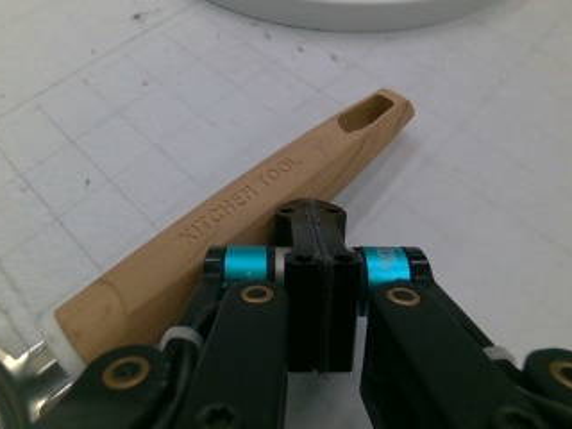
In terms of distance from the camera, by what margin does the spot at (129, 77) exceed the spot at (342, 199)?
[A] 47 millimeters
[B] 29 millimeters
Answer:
B
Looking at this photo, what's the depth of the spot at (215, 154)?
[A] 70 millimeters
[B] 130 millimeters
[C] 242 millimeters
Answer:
B
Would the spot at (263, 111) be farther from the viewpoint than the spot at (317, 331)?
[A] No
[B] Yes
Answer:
B
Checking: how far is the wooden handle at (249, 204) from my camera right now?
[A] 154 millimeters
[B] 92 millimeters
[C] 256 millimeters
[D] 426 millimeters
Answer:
B
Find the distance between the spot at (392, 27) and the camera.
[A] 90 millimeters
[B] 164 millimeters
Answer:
B
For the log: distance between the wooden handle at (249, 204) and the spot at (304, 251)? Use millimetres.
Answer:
22 millimeters
